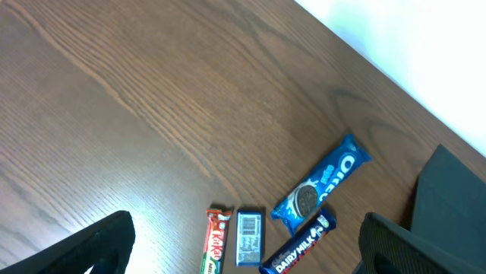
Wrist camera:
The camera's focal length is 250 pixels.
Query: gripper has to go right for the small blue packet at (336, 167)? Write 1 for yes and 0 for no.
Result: 1
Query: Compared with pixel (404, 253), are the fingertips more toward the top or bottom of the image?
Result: top
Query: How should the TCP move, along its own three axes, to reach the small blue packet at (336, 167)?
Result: 5.6 inches right, 5.4 inches down, 10.0 inches forward
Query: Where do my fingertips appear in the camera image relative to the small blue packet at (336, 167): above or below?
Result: below
